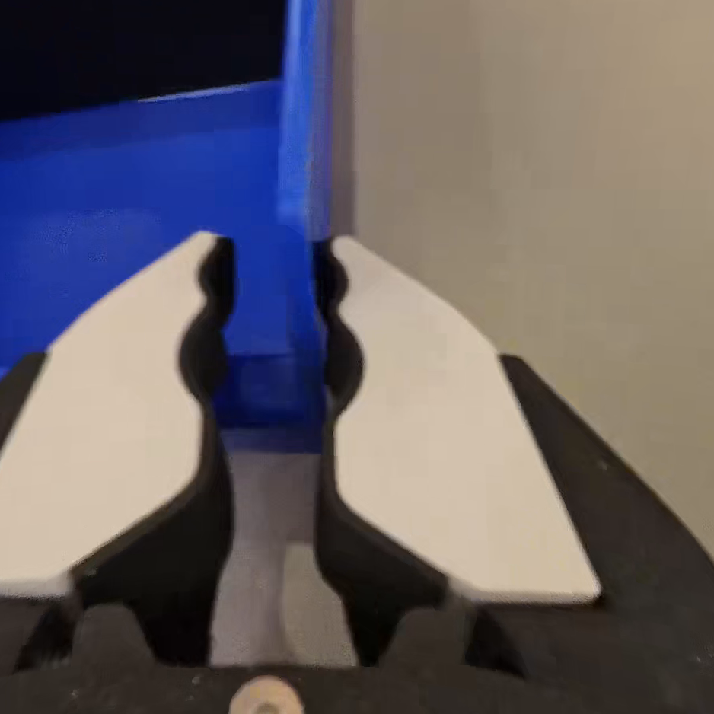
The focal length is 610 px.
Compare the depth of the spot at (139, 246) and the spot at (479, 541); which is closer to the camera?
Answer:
the spot at (479, 541)
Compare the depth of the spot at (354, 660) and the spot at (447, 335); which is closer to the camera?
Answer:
the spot at (447, 335)
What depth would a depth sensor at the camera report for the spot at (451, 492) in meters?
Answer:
0.077 m
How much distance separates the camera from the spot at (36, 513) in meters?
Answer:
0.067 m
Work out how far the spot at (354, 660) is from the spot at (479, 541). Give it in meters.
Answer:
0.099 m
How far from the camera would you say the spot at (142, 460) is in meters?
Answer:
0.074 m
